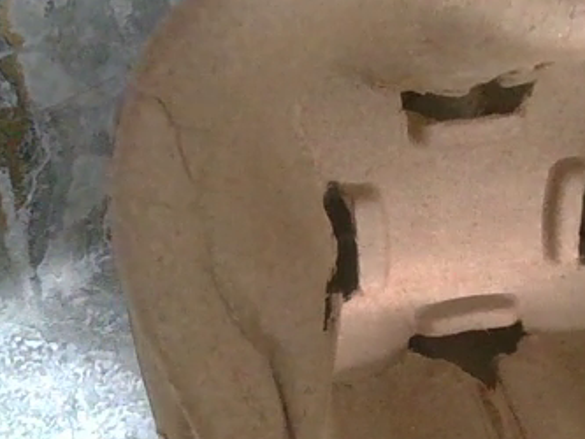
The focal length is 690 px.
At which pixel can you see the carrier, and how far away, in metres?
(476, 251), 0.135 metres

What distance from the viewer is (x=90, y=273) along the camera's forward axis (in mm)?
132

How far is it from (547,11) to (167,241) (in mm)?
52

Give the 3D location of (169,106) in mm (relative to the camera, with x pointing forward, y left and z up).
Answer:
(80, 13, 12)

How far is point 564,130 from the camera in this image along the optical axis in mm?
125

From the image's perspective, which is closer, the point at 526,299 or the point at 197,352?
the point at 197,352

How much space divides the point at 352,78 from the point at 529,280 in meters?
0.06

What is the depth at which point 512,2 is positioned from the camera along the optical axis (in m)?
0.08

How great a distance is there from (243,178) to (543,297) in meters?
0.08

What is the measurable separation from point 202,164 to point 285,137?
1.5cm

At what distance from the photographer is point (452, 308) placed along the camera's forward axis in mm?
140

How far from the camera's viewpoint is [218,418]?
0.08 m

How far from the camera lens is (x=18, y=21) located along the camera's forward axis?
12.1 centimetres

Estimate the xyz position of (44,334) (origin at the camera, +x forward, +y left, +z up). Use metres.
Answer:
(0.130, 0.044, -0.021)

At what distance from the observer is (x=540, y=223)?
13.6cm

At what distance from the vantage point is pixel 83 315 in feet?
0.43

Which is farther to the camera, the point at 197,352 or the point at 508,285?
the point at 508,285
